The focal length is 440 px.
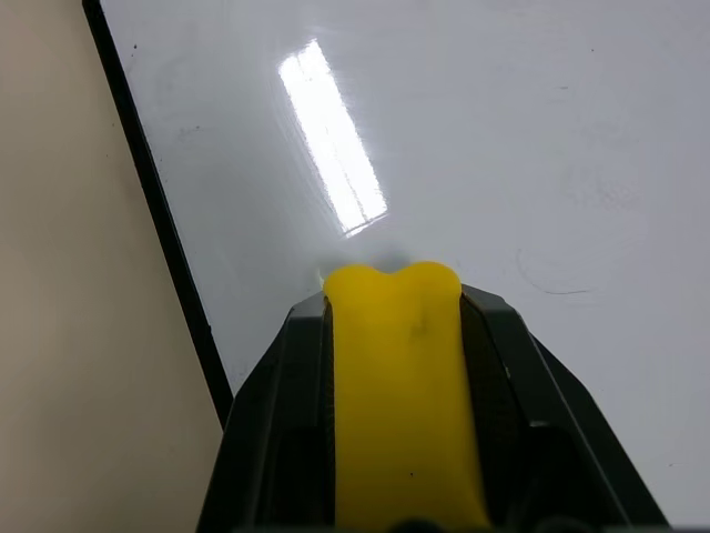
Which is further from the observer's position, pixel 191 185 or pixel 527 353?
pixel 191 185

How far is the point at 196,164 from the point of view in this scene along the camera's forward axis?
111 mm

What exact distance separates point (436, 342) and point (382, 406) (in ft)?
0.053

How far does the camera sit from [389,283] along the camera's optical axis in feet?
0.298

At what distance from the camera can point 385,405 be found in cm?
7.8

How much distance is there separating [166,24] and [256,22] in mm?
24

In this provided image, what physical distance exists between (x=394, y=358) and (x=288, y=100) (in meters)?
0.075

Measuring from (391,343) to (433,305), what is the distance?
0.039ft

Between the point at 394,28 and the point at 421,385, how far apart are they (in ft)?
0.328

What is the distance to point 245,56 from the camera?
117mm

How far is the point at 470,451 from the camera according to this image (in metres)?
0.073

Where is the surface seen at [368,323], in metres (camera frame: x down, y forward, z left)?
(0.011, 0.086, -0.004)

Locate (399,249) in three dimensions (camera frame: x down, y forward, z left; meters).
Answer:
(-0.004, 0.115, -0.013)

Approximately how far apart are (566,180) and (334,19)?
7.9 cm

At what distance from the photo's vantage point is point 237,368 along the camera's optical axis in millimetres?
102

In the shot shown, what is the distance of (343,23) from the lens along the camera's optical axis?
122 millimetres

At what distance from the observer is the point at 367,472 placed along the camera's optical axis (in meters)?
0.073

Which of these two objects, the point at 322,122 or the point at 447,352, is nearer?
the point at 447,352

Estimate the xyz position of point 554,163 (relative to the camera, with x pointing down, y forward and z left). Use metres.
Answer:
(-0.029, 0.122, -0.057)

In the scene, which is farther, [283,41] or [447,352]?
[283,41]

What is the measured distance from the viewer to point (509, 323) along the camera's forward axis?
0.075 m
